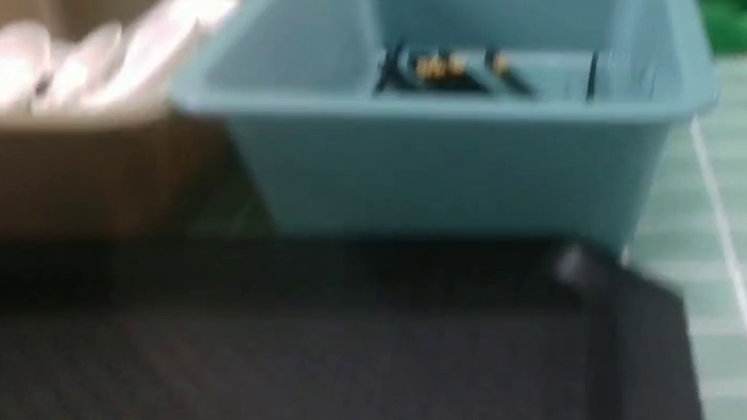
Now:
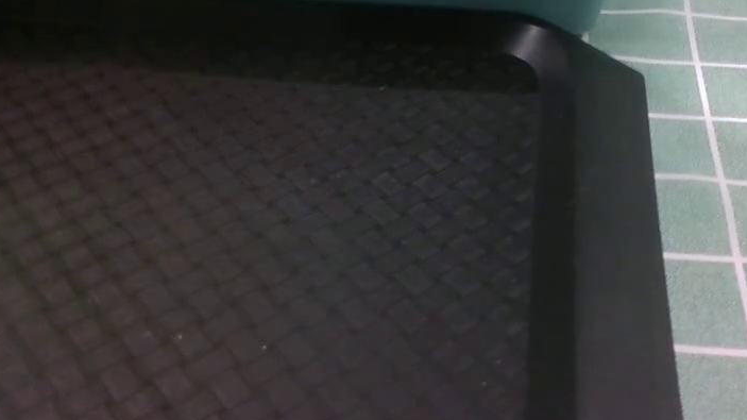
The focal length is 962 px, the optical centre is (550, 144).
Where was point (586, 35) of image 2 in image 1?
[626, 249]
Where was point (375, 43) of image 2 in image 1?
[428, 274]
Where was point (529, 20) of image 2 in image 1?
[571, 242]
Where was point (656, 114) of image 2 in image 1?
[697, 330]
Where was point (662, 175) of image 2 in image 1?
[708, 392]
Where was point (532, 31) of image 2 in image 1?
[575, 254]
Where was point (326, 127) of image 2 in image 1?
[385, 361]
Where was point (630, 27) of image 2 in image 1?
[668, 241]
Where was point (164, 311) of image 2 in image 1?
out of view
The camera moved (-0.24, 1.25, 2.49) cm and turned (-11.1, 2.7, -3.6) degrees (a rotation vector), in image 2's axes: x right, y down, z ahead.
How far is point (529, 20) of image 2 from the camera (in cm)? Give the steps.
Same point in image 1: (571, 242)
Lens distortion: small
With the camera's turn undone = (571, 242) rotated by (11.1, -2.7, 3.6) degrees = (525, 55)
Shift in y = 55 - 20 = 35 px
Pixels from centre = 55 - 144 = -89 px
Depth = (focal length · move down - pixels from centre · move ahead) / shift = (962 · 1.25 - (-89) · 2.49) / 35 = (1202.5 - (-221.61)) / 35 = 1424.11 / 35 = 40.7 cm
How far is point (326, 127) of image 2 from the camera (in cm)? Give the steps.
Same point in image 1: (385, 361)
Lens distortion: small
With the camera's turn undone = (385, 361) rotated by (11.1, -2.7, 3.6) degrees = (335, 160)
Shift in y = 160 - 127 = 33 px
Pixels from centre = 160 - 144 = 16 px
Depth = (focal length · move down - pixels from centre · move ahead) / shift = (962 · 1.25 - 16 · 2.49) / 33 = (1202.5 - 39.84) / 33 = 1162.66 / 33 = 35.2 cm
